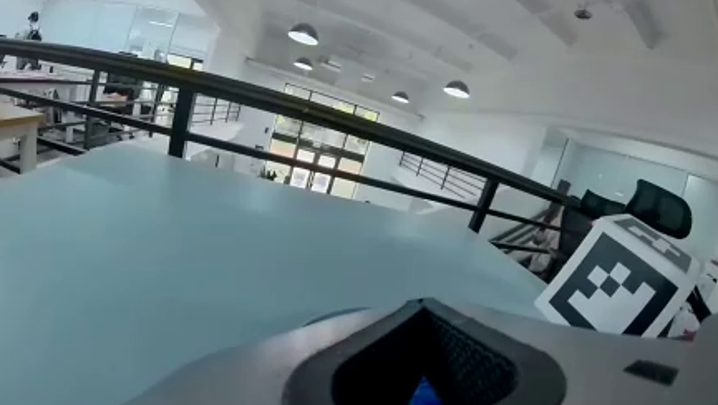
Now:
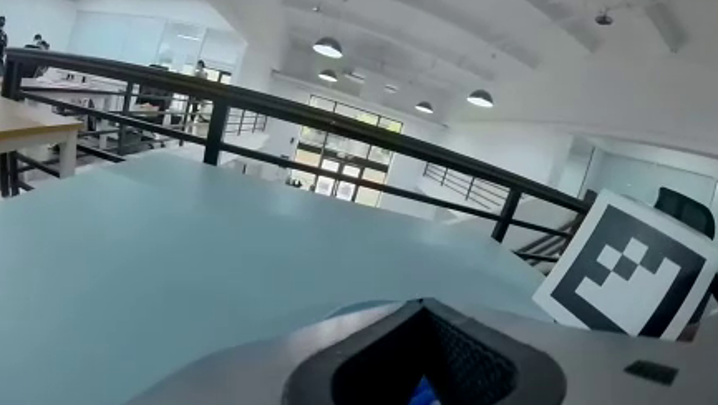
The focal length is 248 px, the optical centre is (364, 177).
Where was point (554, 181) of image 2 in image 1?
[528, 171]
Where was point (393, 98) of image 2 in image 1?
[369, 87]
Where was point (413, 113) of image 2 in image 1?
[389, 103]
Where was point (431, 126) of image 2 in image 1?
[407, 116]
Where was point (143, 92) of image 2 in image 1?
[111, 80]
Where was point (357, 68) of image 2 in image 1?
[333, 57]
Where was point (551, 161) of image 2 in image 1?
[525, 152]
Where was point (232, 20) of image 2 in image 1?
[205, 5]
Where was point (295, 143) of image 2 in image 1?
[270, 133]
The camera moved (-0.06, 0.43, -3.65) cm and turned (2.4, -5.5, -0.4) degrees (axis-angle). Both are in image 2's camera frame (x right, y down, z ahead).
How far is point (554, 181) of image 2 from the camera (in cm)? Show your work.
Same point in image 1: (528, 171)
Lens distortion: too large to triangulate
Depth ≈ 423.4 cm
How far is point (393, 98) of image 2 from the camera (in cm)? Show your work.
Same point in image 1: (369, 87)
Lens distortion: small
Corrected for the turn = (369, 87) rotated by (-2.4, 5.5, 0.4) degrees = (393, 98)
Disparity in x = 393 - 393 = 0 px, too small to triangulate
Depth ≈ 711.8 cm
